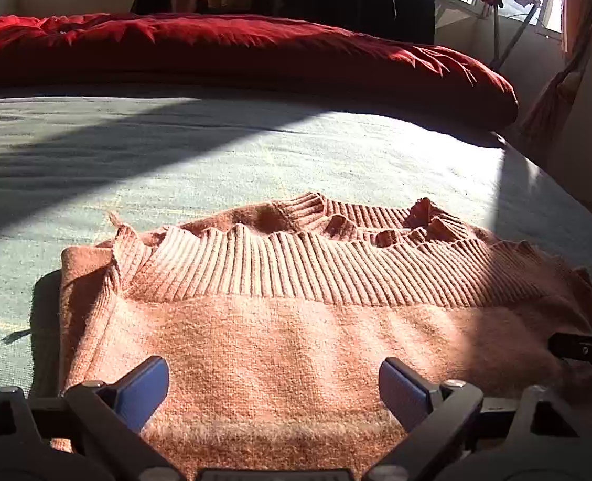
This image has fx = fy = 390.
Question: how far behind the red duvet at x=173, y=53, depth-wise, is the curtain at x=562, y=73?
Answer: Around 36 inches, I think.

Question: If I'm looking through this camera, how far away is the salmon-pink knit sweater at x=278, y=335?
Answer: The depth is 8 inches.

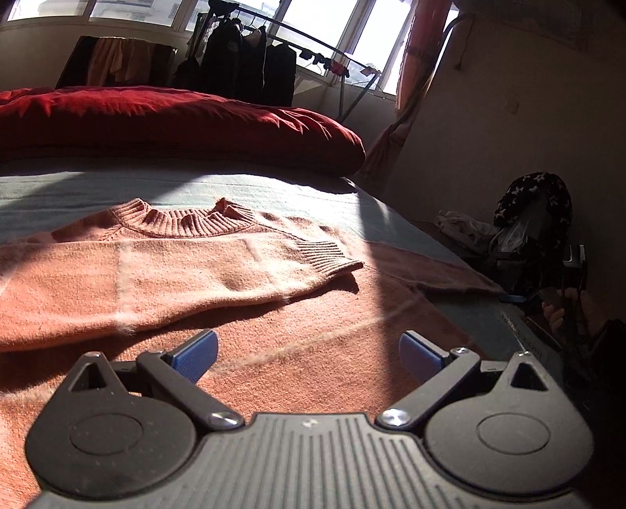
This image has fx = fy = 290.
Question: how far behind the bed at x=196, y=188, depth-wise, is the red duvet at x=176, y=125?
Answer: Around 3 inches, I think.

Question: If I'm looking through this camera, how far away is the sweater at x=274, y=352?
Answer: The depth is 8 inches.

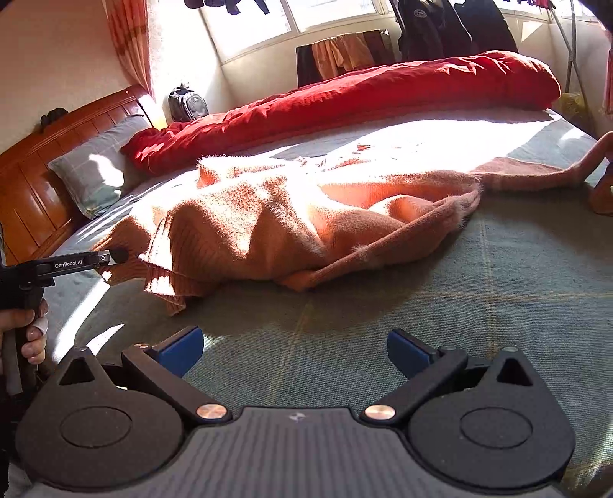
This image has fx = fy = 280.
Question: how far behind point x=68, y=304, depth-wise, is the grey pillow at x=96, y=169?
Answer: Around 23 inches, I think.

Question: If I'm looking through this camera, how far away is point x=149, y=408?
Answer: The depth is 2 inches.

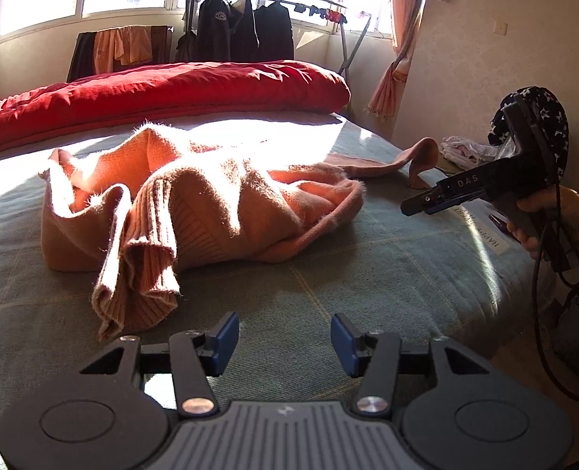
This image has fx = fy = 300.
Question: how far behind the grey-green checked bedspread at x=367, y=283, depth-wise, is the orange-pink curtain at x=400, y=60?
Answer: Around 57 inches, I think.

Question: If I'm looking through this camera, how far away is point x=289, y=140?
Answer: The depth is 27 inches.

